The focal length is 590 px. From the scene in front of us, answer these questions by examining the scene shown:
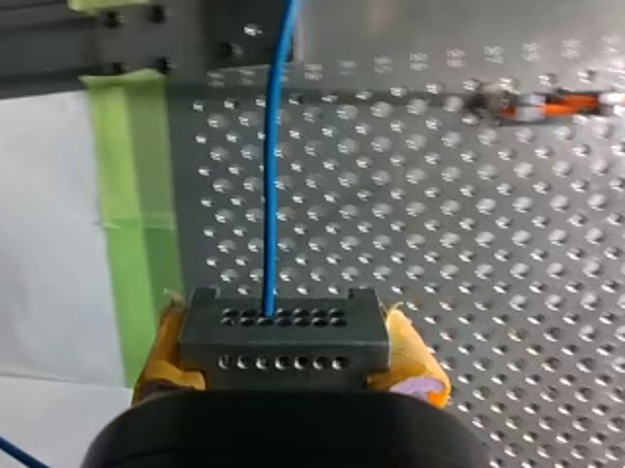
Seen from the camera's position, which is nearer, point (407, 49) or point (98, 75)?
point (407, 49)

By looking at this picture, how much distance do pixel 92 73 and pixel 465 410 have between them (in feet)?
1.062

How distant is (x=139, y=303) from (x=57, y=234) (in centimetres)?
7.3

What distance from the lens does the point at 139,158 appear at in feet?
1.233

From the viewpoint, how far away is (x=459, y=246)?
0.362 m

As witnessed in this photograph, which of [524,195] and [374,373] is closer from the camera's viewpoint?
[374,373]

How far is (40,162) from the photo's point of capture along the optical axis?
15.19 inches

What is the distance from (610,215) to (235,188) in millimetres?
220

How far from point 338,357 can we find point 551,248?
0.275 meters

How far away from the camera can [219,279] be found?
0.387 m

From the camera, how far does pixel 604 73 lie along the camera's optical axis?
33.3 cm

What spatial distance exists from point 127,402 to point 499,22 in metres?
0.346

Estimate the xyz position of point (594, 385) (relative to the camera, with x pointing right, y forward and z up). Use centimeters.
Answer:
(17.2, 37.0, -9.3)

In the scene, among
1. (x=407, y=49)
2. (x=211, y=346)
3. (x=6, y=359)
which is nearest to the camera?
(x=211, y=346)

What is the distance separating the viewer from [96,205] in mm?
387

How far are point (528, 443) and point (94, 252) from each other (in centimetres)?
31.2

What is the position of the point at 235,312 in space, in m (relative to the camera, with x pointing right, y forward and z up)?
(-0.017, 0.125, -0.017)

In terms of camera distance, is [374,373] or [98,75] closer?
[374,373]

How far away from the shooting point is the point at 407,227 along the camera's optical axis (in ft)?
1.194

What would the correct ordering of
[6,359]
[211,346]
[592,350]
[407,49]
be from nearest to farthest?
1. [211,346]
2. [407,49]
3. [592,350]
4. [6,359]

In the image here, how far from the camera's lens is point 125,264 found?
15.46 inches

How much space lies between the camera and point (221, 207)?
0.376 m

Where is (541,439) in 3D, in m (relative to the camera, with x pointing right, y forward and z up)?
(0.145, 0.382, -0.131)
